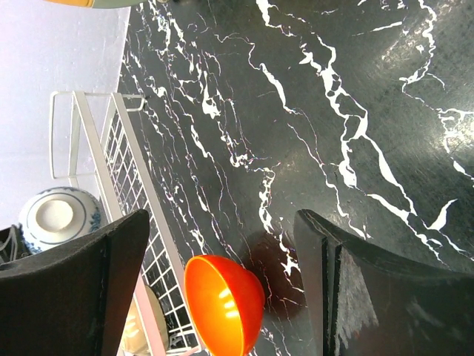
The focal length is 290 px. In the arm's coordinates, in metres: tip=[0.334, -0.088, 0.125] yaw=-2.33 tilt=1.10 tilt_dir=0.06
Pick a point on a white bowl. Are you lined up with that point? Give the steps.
White bowl: at (61, 214)
Where the gripper would land if it went straight down: (348, 185)
Offset right in the image: about -0.344 m
Offset up in the image: about -0.092 m
Image right, in the arm's axes = (cos(yaw), sin(yaw)) = (cos(-2.33), sin(-2.33)) = (-0.688, -0.725)
Image up, in the arm's axes = (-sin(yaw), cos(yaw)) = (0.725, -0.688)
Move = offset right * image right + offset up * image up = -0.344 * (-0.688, -0.725) + (-0.092) * (0.725, -0.688) = (0.170, 0.313) m
Target = tip + move = (0.334, -0.088) + (0.170, 0.313) = (0.504, 0.225) m
Length of the move = sqrt(0.170^2 + 0.313^2) = 0.356 m
Lined up (within 0.02 m)? 0.356 >= 0.02, so no
